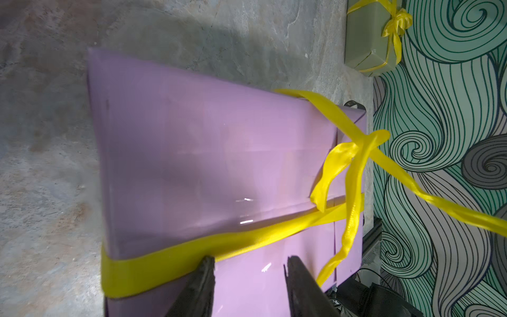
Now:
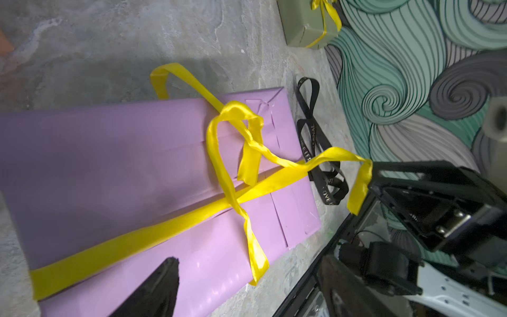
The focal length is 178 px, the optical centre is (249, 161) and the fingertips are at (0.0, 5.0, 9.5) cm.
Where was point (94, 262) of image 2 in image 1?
[177, 264]
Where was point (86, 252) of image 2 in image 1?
[174, 252]
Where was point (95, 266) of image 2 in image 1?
[177, 269]
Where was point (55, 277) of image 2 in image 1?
[139, 276]
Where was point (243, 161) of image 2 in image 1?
[323, 181]
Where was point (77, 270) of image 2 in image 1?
[161, 270]
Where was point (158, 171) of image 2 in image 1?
[251, 172]
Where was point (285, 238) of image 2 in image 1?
[335, 272]
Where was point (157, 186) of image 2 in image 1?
[247, 189]
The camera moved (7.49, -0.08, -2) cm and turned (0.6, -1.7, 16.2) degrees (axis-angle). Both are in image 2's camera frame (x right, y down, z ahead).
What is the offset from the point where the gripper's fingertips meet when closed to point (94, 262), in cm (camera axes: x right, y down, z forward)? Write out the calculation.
Match in image 1: (177, 264)
Lens distortion: small
Without the rotation = (177, 264) rotated by (-0.6, 1.7, -16.2) degrees = (214, 281)
Disparity in x = 214 - 94 = 120 px
Pixels from centre = 214 - 249 = -35 px
Depth = (focal length · move right - pixels from centre · move ahead) / disparity = (178 · 7.49 - (-35) · (-2)) / 120 = (1333.22 - 70) / 120 = 1263.22 / 120 = 10.5 cm
Right of the camera ≈ -9.2 cm
Down from the camera ≈ 5.6 cm
Offset = (right, down, depth) - fingertips = (-9.2, 5.6, 10.5) - (0.0, 5.0, 9.5) = (-9.2, 0.6, 1.0) cm
Would the fingertips close on that exact spot? no
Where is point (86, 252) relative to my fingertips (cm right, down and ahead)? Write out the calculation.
Match in image 1: (174, 252)
Lens distortion: small
Without the rotation = (174, 252) rotated by (-0.6, 1.7, -16.2) degrees = (208, 270)
Disparity in x = 208 - 86 = 122 px
Pixels from centre = 208 - 249 = -41 px
Depth = (focal length · move right - pixels from centre · move ahead) / disparity = (178 · 7.49 - (-41) · (-2)) / 122 = (1333.22 - 82) / 122 = 1251.22 / 122 = 10.3 cm
Right of the camera ≈ -9.5 cm
Down from the camera ≈ 4.9 cm
Offset = (right, down, depth) - fingertips = (-9.5, 4.9, 10.3) - (0.0, 5.0, 9.5) = (-9.5, -0.1, 0.8) cm
Would the fingertips close on that exact spot? no
